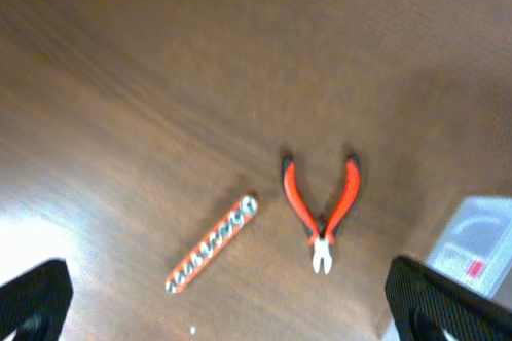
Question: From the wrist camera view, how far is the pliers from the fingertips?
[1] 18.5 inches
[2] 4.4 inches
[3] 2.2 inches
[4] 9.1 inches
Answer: [4]

